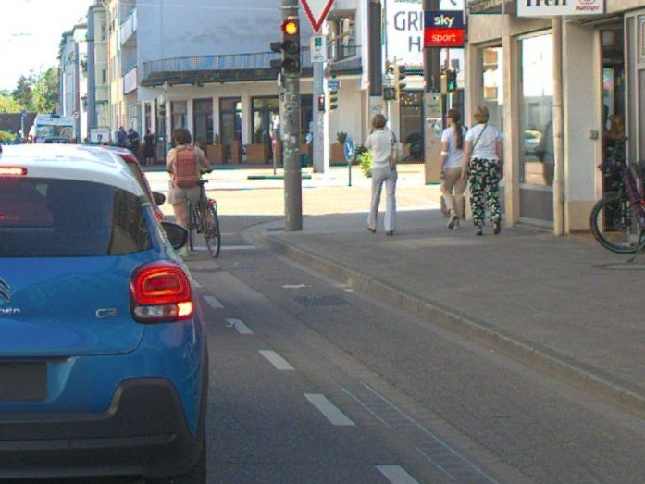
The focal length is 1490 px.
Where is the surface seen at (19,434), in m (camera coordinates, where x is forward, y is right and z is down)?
(5.44, -1.11, 0.68)

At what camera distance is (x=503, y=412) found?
28.0 feet

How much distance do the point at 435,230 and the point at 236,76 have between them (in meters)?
46.6

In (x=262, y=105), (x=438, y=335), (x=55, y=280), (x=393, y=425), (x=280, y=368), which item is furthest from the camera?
(x=262, y=105)

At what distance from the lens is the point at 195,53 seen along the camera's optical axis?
241ft

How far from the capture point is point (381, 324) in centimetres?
1231

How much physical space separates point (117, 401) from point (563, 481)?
2342 millimetres

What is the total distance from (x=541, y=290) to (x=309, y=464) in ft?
21.5

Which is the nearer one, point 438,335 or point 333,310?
point 438,335

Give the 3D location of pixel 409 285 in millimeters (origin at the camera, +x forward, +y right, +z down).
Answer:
(14227, 803, 386)

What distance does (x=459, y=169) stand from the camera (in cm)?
2182

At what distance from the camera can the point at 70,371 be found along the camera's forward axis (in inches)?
217

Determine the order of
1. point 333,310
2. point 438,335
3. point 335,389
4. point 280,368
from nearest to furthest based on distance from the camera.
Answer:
point 335,389 → point 280,368 → point 438,335 → point 333,310

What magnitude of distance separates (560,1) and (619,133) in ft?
7.73

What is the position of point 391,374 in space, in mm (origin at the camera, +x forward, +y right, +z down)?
(10068, 448, 832)

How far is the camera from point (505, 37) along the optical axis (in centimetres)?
2170

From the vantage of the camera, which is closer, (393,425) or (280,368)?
(393,425)

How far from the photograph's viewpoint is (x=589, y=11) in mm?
17994

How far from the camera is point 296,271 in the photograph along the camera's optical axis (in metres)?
17.3

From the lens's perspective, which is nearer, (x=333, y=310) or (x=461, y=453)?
(x=461, y=453)

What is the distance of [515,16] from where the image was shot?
2122cm

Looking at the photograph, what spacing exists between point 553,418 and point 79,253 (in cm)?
353

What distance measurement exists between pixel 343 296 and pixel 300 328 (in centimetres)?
234
